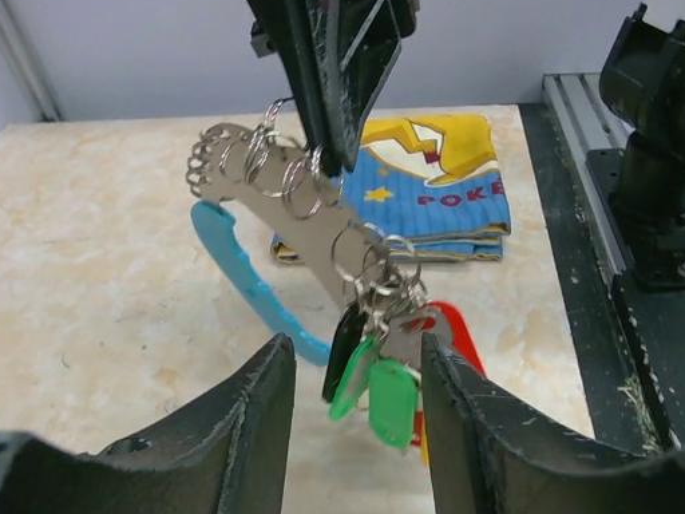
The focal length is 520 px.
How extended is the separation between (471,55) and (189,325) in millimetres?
505

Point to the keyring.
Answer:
(261,197)

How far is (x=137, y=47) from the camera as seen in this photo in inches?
29.09

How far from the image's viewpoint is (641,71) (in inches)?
13.74

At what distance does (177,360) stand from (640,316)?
325mm

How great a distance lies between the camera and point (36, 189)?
59.8cm

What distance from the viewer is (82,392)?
0.357m

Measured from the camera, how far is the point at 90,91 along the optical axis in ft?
2.602

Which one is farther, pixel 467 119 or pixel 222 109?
pixel 222 109

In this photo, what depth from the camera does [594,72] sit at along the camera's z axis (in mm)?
674

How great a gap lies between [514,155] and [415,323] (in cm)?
38.5

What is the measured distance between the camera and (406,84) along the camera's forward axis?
0.712 m

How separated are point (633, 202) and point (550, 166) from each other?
141mm

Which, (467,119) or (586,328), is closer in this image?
(586,328)

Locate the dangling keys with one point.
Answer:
(372, 384)

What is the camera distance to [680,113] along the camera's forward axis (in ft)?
1.092

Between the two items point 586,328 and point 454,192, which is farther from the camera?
point 454,192

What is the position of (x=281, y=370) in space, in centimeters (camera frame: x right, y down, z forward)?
(-1.4, 2.5, 11.7)

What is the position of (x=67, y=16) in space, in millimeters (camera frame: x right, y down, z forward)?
(-374, -326, 727)
